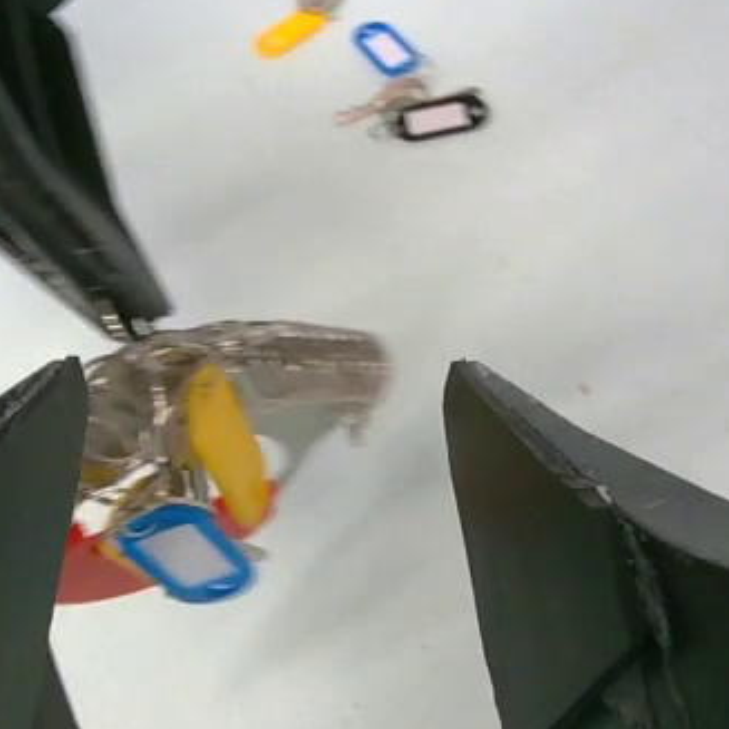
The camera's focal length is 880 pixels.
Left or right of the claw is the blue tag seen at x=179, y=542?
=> Left
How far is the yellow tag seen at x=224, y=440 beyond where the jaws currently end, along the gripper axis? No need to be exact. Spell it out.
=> Two centimetres
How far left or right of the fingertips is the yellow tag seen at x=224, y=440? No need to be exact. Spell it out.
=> Left one centimetre
